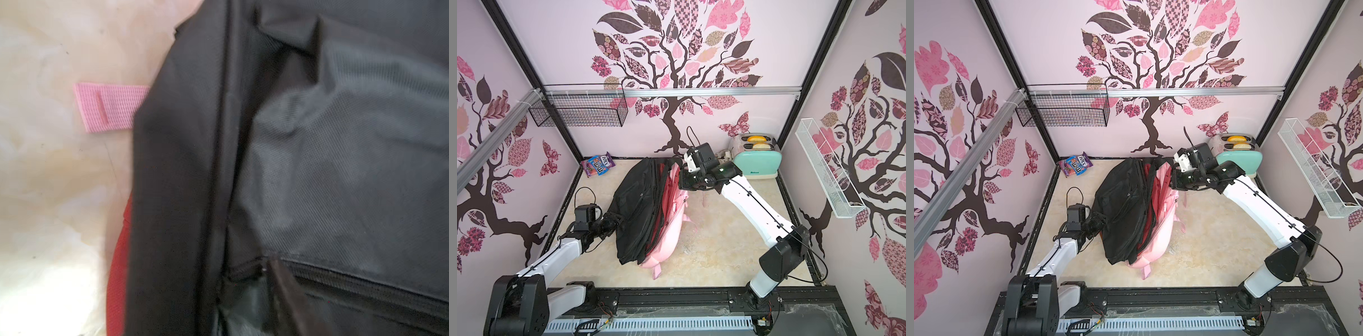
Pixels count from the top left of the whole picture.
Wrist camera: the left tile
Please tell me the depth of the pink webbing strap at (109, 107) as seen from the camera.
Depth: 11.4 centimeters.
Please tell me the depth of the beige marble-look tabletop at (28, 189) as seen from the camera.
Depth: 9.4 centimeters.
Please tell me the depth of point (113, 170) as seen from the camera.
Depth: 11.8 centimeters.
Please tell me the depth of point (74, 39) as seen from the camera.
Depth: 10.1 centimeters.
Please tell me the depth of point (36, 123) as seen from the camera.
Depth: 9.4 centimeters.
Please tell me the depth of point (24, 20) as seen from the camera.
Depth: 8.8 centimeters.
